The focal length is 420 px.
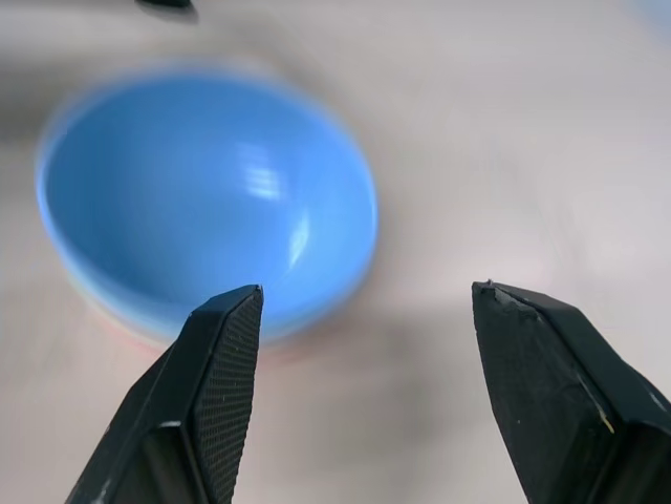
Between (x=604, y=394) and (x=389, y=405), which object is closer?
(x=604, y=394)

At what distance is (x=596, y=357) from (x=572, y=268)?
26.3 cm

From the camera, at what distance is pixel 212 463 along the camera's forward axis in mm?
65

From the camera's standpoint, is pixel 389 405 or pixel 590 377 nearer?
pixel 590 377

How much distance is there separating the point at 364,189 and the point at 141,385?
0.16 meters

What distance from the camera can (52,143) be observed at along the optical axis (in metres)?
0.16

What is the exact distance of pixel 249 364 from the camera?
3.51 inches

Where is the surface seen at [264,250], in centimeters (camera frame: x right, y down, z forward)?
(-3.5, -0.1, 22.3)

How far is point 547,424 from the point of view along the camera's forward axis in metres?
0.07

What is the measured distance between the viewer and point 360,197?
8.19 inches

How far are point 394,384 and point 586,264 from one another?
0.19 metres

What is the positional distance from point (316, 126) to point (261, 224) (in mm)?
60

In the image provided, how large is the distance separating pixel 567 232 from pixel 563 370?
28.3 cm

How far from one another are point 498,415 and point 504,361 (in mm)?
12

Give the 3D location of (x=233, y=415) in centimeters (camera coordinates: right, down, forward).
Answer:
(-1.8, 3.0, 7.5)

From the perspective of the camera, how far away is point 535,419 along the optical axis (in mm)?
71

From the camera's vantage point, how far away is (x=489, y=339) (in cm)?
9.2

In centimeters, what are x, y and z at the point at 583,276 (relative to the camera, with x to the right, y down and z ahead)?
(17.9, 1.8, 29.0)

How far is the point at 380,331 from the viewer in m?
0.22

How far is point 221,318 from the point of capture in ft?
0.25
